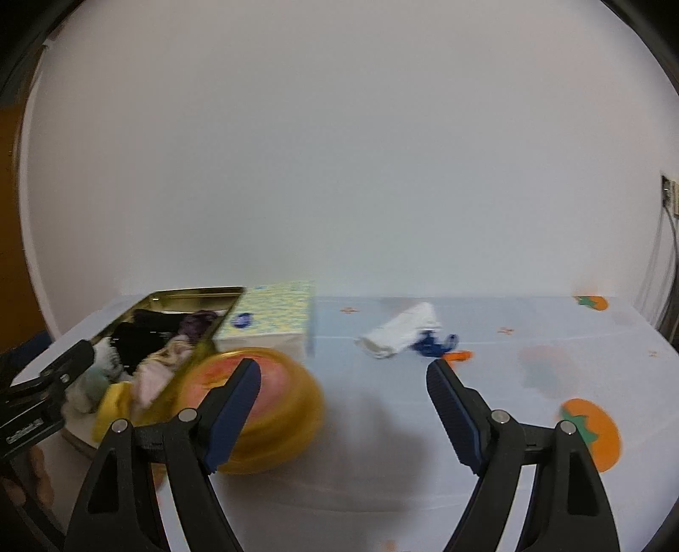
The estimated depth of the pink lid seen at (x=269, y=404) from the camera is 0.155 metres.
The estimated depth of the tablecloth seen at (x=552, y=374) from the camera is 0.204 metres.
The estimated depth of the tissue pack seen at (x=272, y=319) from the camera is 0.259 metres.
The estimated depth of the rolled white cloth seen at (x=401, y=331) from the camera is 0.275 metres.
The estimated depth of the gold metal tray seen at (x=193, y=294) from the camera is 0.360 metres.
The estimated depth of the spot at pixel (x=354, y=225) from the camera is 0.363 metres.
